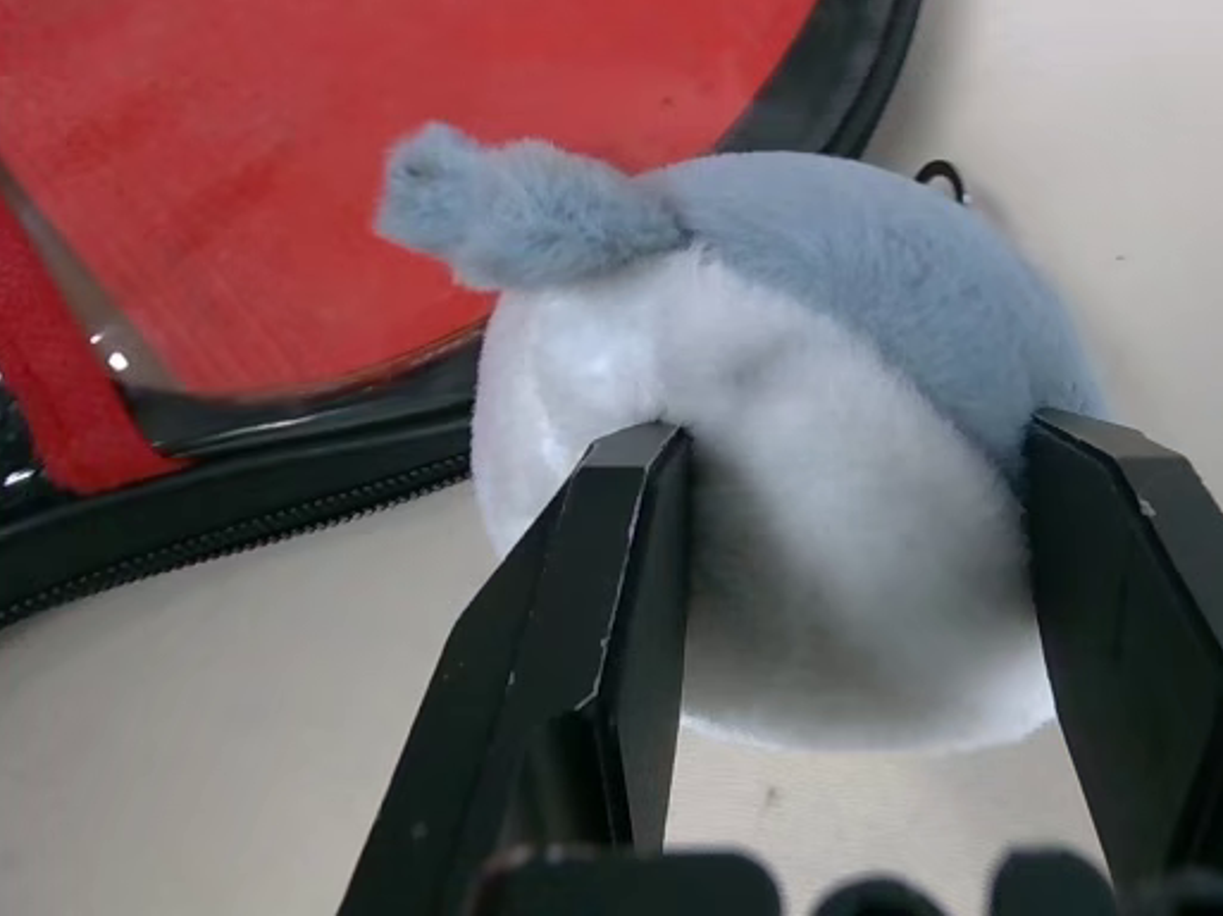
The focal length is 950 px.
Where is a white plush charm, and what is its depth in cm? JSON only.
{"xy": [857, 349], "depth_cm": 8.5}
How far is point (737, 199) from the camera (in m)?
0.09
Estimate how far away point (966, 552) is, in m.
0.09
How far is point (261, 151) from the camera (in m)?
0.14
